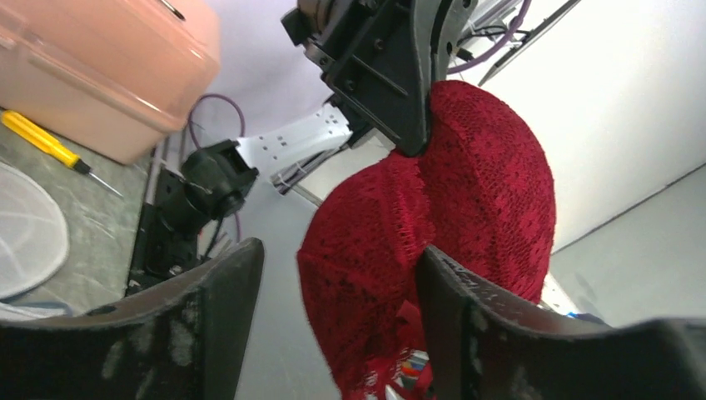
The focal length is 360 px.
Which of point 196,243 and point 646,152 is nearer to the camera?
point 196,243

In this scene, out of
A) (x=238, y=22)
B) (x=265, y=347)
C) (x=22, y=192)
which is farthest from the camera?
(x=238, y=22)

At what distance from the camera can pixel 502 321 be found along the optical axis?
6.7 cm

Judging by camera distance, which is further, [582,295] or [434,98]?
[582,295]

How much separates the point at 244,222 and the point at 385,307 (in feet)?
1.910

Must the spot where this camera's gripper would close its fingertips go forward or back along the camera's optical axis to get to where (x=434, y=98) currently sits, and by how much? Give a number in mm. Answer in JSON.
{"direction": "forward", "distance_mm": 39}

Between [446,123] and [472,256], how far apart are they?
0.211ft

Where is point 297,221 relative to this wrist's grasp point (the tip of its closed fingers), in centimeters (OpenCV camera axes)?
(-12.1, 2.7, 69.5)

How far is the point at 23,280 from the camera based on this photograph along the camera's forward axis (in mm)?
324

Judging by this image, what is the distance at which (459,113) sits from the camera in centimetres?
17.5

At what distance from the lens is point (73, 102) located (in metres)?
0.418

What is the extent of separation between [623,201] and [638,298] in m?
0.591

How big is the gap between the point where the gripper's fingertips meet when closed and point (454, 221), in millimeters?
55

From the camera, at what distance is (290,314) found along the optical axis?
0.614 metres

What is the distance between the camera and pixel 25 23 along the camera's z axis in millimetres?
352

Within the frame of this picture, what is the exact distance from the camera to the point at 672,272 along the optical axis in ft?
6.395

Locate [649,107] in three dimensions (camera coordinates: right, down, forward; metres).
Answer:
(1.137, -0.363, 1.356)

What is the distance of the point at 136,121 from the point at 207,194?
0.446 feet

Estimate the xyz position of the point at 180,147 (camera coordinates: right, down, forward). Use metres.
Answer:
(-0.308, -0.097, 0.642)

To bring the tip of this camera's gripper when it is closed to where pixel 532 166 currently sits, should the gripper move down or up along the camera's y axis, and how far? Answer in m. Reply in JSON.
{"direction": "up", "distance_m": 0.035}

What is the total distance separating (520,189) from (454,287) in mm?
93

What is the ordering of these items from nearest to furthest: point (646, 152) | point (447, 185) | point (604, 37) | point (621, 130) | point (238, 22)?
point (447, 185) < point (238, 22) < point (604, 37) < point (621, 130) < point (646, 152)

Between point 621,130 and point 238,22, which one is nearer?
point 238,22

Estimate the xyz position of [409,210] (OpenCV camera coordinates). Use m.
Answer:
(0.021, 0.003, 0.132)

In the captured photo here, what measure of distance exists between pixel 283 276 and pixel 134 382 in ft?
2.027

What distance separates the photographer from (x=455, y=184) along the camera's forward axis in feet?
0.541

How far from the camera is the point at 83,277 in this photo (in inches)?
14.77
